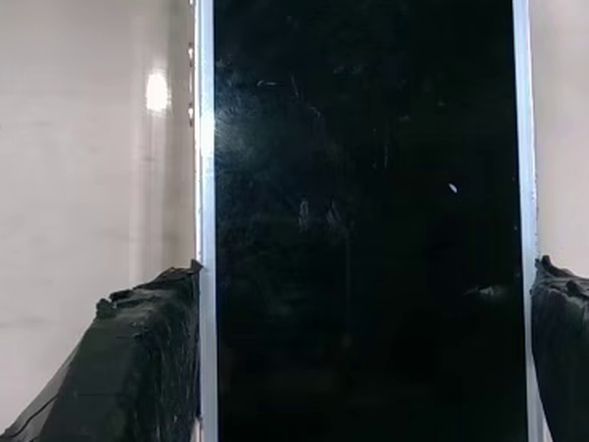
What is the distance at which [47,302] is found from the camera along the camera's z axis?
0.11 meters

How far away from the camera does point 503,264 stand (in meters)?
0.10

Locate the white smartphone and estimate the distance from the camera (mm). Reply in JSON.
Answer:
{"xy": [363, 248], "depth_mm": 95}

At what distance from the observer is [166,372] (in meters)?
0.08

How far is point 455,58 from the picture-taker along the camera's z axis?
0.330 feet

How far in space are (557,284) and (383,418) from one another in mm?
33

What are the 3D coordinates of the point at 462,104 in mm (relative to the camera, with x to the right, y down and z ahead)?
(26, -18, 100)

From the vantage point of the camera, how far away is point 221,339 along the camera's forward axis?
0.306ft

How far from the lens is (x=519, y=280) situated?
96 millimetres

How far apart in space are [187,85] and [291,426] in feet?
0.20

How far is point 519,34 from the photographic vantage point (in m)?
0.10

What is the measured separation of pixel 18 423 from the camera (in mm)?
65

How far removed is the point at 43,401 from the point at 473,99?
0.07 meters

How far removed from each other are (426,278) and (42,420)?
58 millimetres

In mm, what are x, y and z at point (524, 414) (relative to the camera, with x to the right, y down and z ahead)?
(35, 29, 94)
